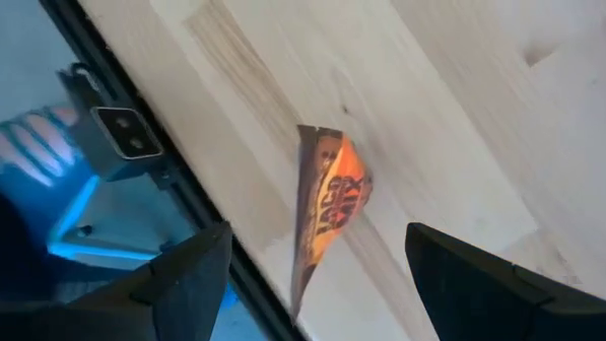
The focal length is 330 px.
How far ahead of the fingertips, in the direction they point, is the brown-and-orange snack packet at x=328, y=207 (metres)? Around 0.06 metres.
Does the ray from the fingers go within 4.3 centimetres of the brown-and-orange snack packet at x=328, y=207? Yes.
